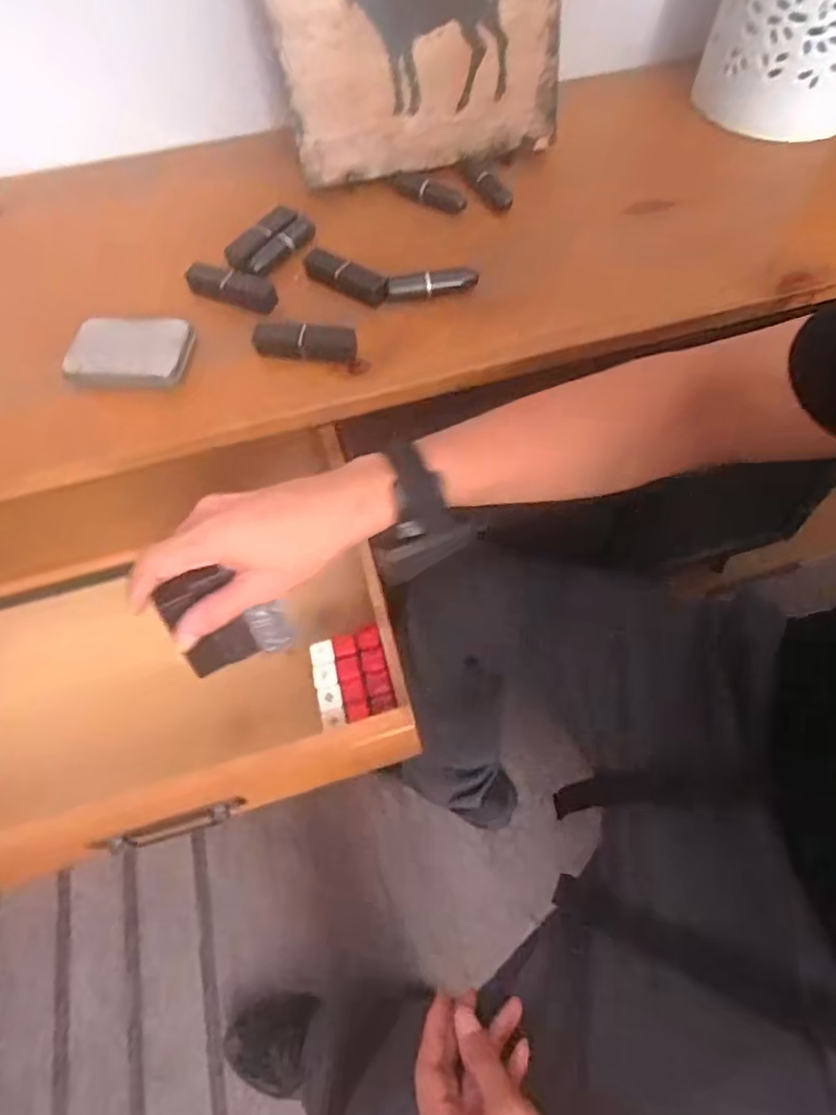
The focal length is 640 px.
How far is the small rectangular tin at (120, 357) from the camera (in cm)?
49.0
